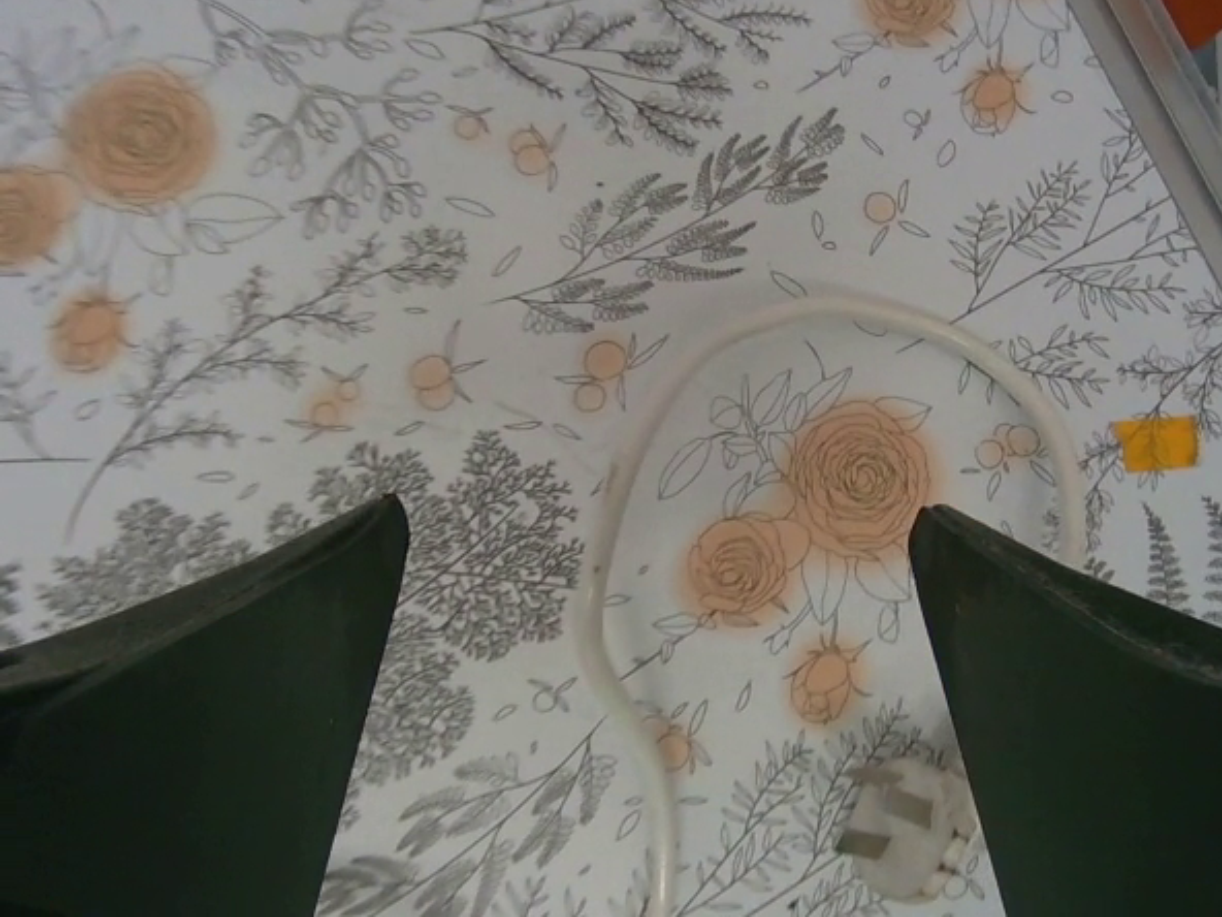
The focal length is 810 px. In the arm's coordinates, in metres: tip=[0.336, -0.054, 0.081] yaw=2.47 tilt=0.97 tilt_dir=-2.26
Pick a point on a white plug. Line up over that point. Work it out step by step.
White plug: pixel (909, 835)
Spot straight below the gripper: (652, 514)
Error right in the picture ≈ 0.069 m
Error up in the picture ≈ -0.085 m
Picture right, in the arm's axes = (cos(yaw), sin(yaw)) = (cos(2.47), sin(2.47)) = (-0.783, 0.622)
Picture up, in the arm's axes = (-sin(yaw), cos(yaw)) = (-0.622, -0.783)
Move = error right × picture right + error up × picture up = 0.069 × (-0.783, 0.622) + (-0.085) × (-0.622, -0.783) = (-0.001, 0.109) m
Goal = tip + move = (0.336, -0.054) + (-0.001, 0.109) = (0.335, 0.055) m
Length of the move = √((-0.001)² + 0.109²) = 0.109 m
Lined up before moving (within 0.02 m)? 0.109 ≥ 0.02, so no
